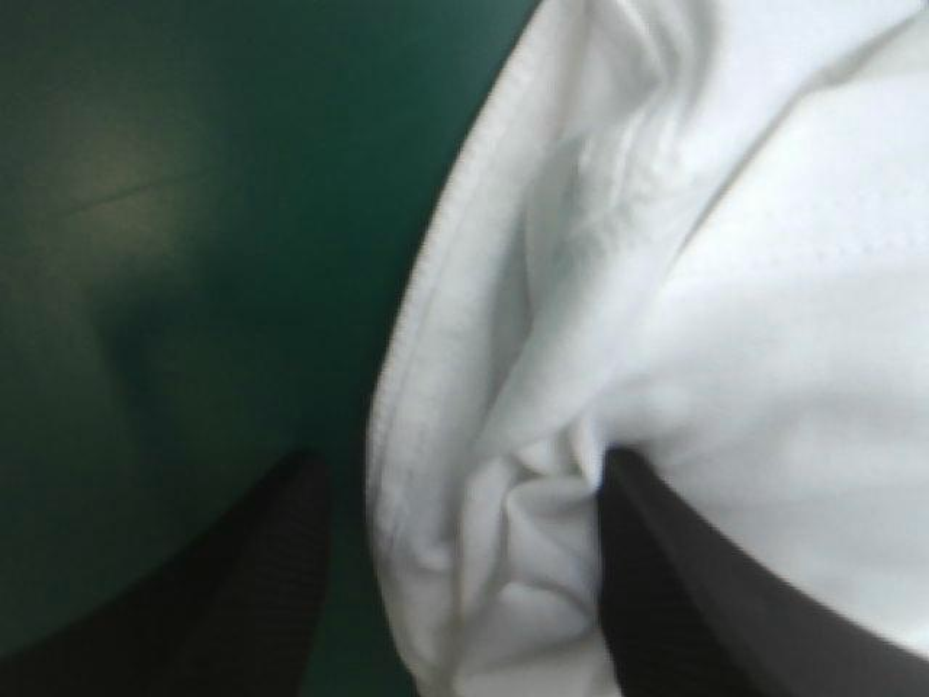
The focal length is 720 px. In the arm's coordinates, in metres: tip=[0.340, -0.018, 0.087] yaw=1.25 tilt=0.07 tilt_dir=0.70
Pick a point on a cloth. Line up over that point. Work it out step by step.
Cloth: at (672, 265)
Spot straight below the gripper: (468, 501)
Error right in the image ≈ 0.026 m
Error up in the image ≈ 0.046 m
Image right, in the arm's axes = (cos(yaw), sin(yaw)) = (cos(1.25), sin(1.25)) = (0.315, 0.949)
Image up, in the arm's axes = (-sin(yaw), cos(yaw)) = (-0.949, 0.315)
Move = error right × image right + error up × image up = 0.026 × (0.315, 0.949) + 0.046 × (-0.949, 0.315) = (-0.035, 0.039) m
Target = tip + move = (0.340, -0.018) + (-0.035, 0.039) = (0.305, 0.021) m
Length of the move = √((-0.035)² + 0.039²) = 0.052 m
Lined up to begin with (within 0.02 m)? 0.052 ≥ 0.02, so no
